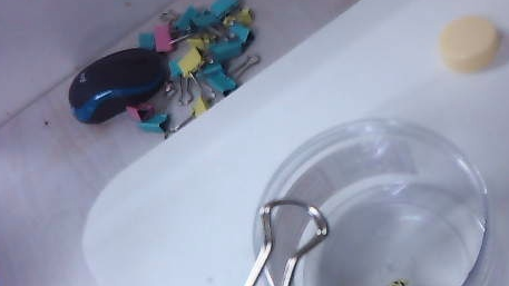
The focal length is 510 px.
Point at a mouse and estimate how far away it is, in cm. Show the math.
Location: (124, 79)
Endpoints: (71, 105), (164, 59)
Span in pixels = √((164 − 71)² + (105 − 59)²) = 104 px
Physical span ≈ 9.7 cm
Distance = focal length × physical span / span in pixels = 510 × 9.7 / 104 = 47.6 cm
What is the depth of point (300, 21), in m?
0.456
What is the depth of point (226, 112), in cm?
35.7
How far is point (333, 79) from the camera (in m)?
0.334
